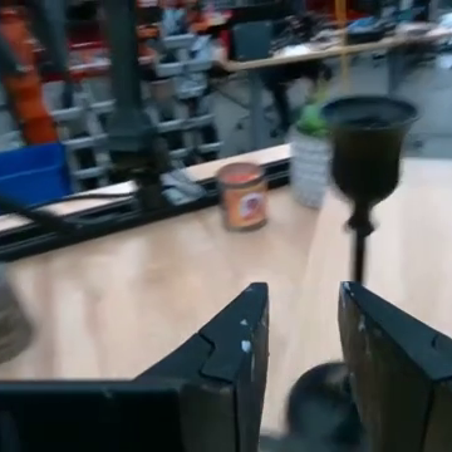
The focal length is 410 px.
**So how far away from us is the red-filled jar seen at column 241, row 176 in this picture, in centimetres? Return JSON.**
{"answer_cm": 63}

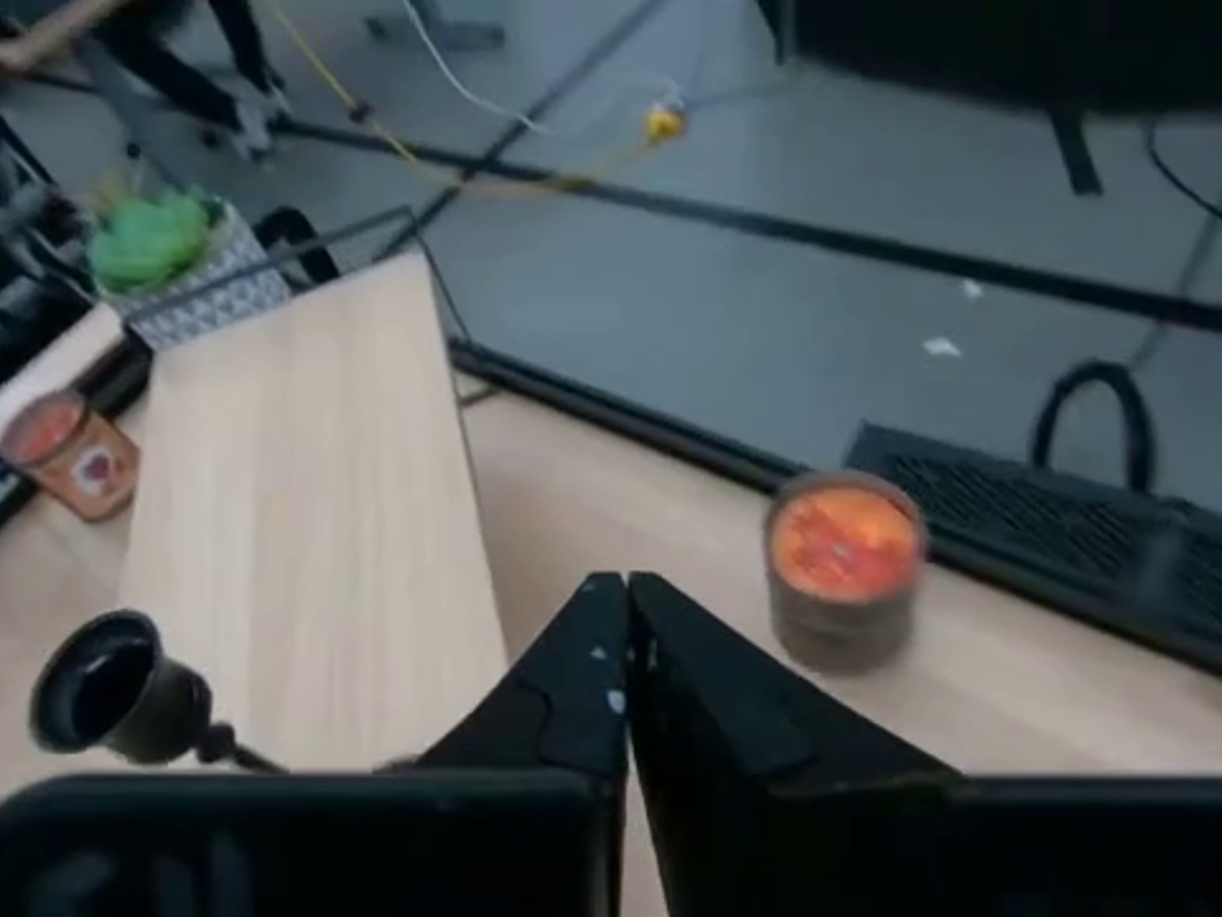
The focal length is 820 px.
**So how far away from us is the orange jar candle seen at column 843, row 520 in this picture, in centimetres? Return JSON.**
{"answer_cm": 42}

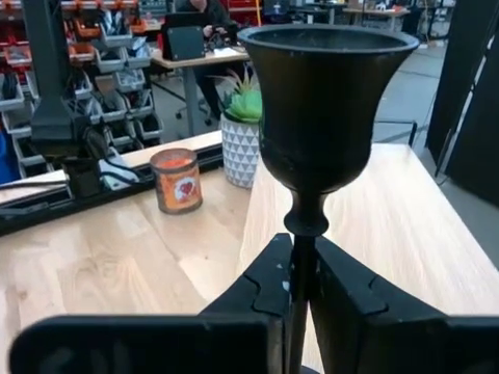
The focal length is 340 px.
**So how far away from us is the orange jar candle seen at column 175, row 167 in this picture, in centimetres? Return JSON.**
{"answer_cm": 52}

